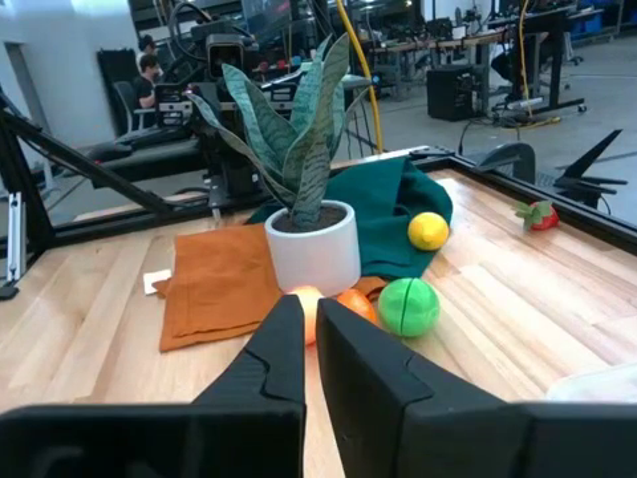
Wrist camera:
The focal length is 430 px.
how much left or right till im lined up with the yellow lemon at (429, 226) right by 18.1 cm
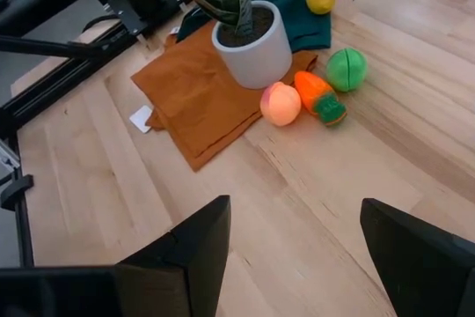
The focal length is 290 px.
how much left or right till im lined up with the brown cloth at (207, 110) left by 9.7 cm
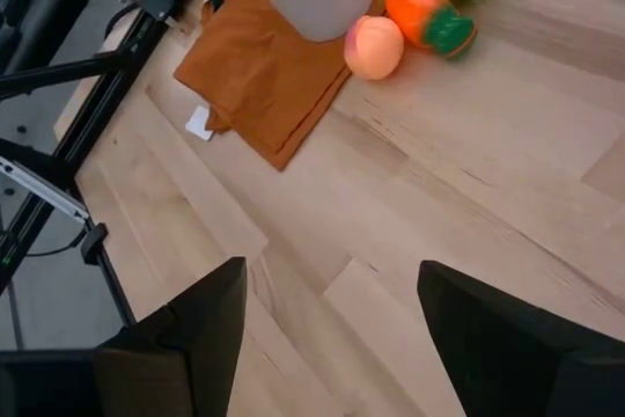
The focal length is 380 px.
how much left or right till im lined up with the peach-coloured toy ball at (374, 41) right by 5.5 cm
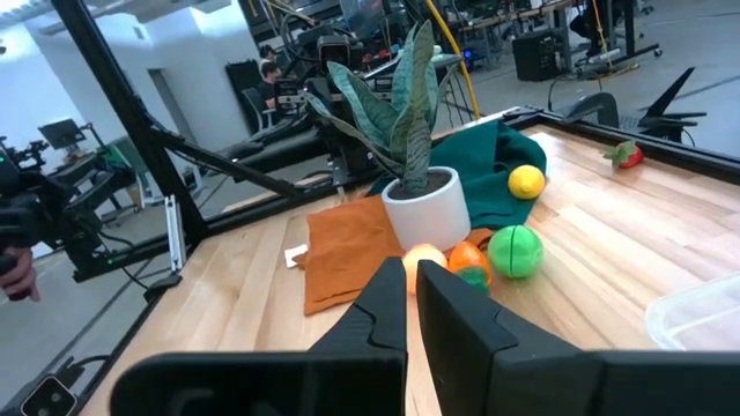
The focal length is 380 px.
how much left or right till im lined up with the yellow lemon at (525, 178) right by 19.1 cm
